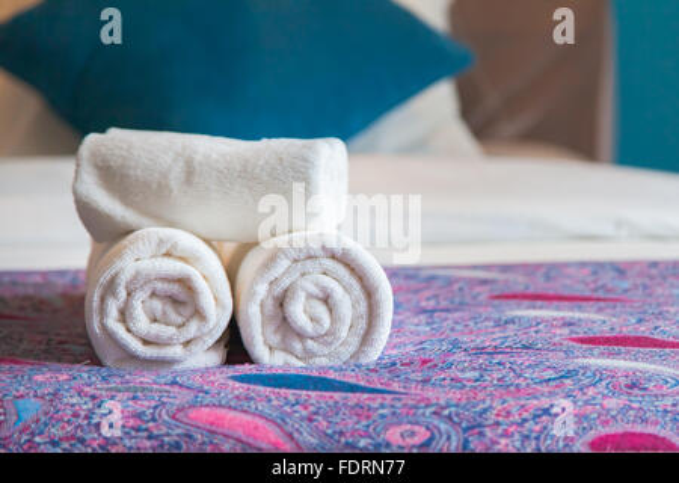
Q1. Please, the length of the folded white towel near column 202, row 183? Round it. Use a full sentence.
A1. In real life, the folded white towel near column 202, row 183 is about 0.21 metres long.

